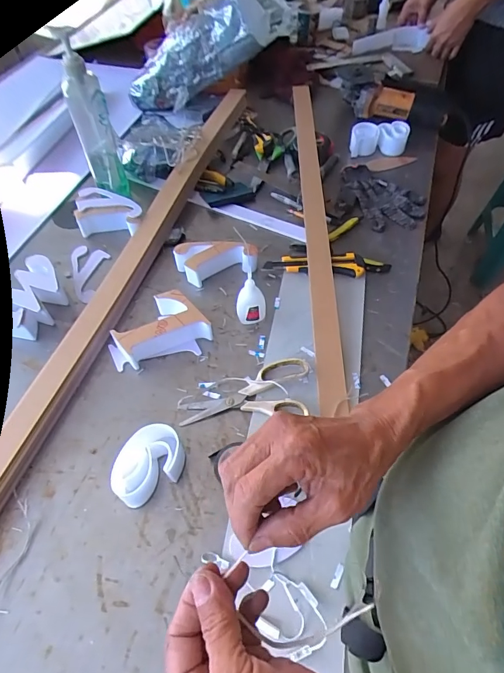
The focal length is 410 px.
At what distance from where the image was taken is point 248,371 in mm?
591

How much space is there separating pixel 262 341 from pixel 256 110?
27.18 inches

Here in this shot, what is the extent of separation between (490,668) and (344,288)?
52.7cm

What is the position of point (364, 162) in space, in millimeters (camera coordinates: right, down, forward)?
(244, -376, 885)

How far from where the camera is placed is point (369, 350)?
0.62 m

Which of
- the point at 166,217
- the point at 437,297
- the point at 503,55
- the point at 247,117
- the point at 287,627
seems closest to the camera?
the point at 287,627

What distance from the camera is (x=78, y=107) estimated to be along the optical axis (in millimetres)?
684

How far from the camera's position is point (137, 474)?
1.562 feet

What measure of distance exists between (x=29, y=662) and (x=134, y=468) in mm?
202

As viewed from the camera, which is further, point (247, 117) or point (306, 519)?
point (247, 117)

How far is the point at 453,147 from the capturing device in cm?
124.0

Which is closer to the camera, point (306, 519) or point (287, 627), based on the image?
point (306, 519)

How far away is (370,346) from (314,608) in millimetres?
353

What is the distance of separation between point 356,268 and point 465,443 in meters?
0.43

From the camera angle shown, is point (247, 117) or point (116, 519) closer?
point (116, 519)

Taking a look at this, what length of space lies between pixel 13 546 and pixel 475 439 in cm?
49.5

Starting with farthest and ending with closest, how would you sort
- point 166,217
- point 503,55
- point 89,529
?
point 503,55, point 166,217, point 89,529

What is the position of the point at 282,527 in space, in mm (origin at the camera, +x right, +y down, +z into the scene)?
(20, 123, 264)

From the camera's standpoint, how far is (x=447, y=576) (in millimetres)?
242

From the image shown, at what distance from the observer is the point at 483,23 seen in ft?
3.50

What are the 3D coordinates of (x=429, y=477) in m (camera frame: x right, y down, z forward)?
(0.129, 0.103, 0.297)

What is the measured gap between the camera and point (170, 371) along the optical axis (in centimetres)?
59.8

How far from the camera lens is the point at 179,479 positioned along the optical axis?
503 mm
